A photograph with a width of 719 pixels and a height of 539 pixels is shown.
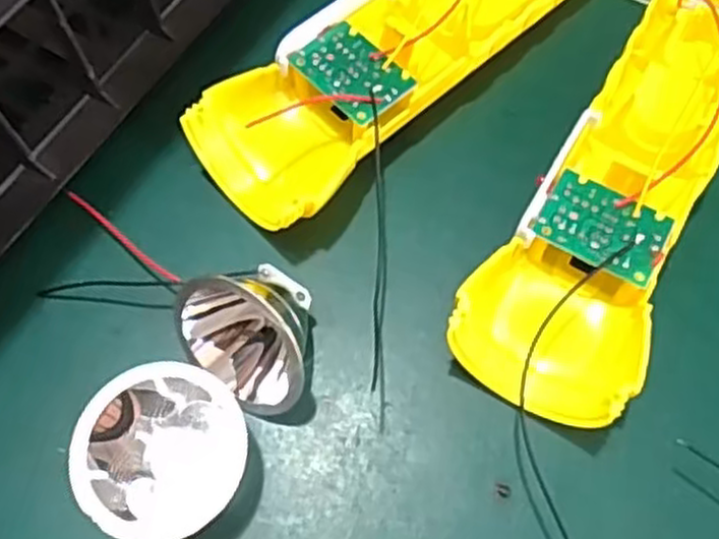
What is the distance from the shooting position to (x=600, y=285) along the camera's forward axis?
23.4 centimetres

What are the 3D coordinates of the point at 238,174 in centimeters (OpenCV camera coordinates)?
(-3.9, -3.1, 25.2)

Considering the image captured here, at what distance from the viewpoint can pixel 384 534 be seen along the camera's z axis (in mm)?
222

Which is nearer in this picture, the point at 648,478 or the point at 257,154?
the point at 648,478

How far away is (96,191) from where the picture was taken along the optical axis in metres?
0.256

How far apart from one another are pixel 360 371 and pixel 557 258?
0.070 metres

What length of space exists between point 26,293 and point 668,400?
20.0 cm

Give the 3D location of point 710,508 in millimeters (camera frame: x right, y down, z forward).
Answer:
(99, 67, 223)

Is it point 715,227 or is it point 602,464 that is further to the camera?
point 715,227

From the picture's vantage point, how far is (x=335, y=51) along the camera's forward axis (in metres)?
0.250

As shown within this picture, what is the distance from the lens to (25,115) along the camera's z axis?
0.858 feet

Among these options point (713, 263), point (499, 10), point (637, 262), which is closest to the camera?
point (637, 262)

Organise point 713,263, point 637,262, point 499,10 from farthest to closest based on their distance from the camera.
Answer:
point 499,10 > point 713,263 > point 637,262

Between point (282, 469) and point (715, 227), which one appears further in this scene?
point (715, 227)

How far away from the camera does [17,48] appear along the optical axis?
0.273 metres

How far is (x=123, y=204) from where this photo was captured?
0.258 meters

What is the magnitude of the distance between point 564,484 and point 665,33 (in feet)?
0.509

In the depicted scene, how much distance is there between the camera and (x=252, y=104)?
0.823ft

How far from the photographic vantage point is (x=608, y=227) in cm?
22.6

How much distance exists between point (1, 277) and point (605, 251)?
185 mm

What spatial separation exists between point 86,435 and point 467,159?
146mm

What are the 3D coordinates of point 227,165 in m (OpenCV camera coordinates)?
(-0.043, -0.034, 0.250)

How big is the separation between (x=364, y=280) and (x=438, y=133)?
0.059 m
